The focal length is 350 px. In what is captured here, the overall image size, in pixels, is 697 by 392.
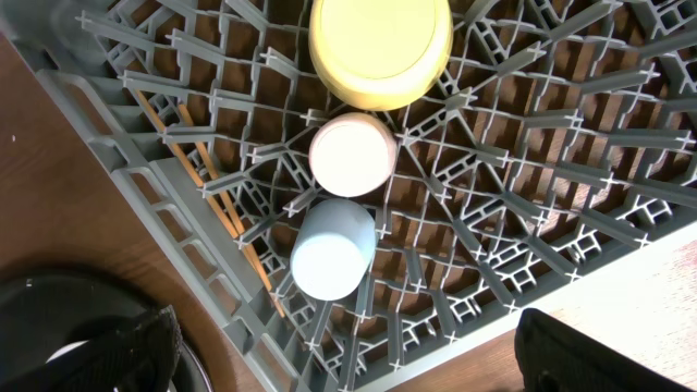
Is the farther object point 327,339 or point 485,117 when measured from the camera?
point 327,339

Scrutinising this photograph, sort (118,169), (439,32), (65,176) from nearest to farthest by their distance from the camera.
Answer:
(439,32)
(118,169)
(65,176)

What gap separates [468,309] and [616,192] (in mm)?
182

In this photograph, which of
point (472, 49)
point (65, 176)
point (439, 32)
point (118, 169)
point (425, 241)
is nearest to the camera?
point (439, 32)

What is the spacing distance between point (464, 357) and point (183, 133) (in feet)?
1.249

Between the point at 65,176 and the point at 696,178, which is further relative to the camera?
the point at 65,176

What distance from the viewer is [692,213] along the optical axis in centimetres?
31.3

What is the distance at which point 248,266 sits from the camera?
37.0 centimetres

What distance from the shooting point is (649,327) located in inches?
14.24

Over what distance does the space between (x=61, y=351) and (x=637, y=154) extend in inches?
27.25

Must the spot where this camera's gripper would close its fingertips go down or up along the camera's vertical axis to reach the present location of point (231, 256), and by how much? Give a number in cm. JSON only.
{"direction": "down", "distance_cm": 2.7}

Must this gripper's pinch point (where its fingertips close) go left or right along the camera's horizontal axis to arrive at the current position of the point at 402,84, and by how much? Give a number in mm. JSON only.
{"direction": "right", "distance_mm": 42}

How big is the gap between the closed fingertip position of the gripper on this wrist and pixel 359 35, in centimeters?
21.5

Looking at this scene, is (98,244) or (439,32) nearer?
(439,32)

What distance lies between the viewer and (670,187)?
0.993ft

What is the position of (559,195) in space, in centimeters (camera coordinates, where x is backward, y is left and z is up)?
(-34.4, -20.9, 0.0)

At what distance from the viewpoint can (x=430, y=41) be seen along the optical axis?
246mm

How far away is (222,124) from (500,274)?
12.59 inches

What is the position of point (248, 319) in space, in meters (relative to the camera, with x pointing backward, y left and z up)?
(-0.330, 0.091, -0.117)

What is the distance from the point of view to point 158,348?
0.084m

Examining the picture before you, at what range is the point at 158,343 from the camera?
0.277 ft

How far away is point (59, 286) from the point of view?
431 mm

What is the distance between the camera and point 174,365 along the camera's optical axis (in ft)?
0.306

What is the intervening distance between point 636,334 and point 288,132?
416 mm

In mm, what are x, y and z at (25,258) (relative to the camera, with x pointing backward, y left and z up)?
(-434, 397, -79)

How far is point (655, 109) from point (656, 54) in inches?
2.03

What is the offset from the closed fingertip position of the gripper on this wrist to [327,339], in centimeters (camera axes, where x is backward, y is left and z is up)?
(-30.4, 2.0, -12.8)
